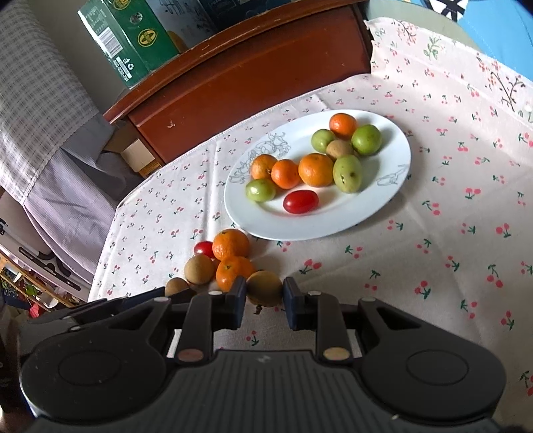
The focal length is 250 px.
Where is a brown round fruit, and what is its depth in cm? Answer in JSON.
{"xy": [264, 287], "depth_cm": 13.8}
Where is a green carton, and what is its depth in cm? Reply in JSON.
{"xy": [126, 36], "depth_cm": 26.1}
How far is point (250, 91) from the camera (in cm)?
37.7
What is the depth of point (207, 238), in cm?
26.9
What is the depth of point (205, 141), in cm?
43.4
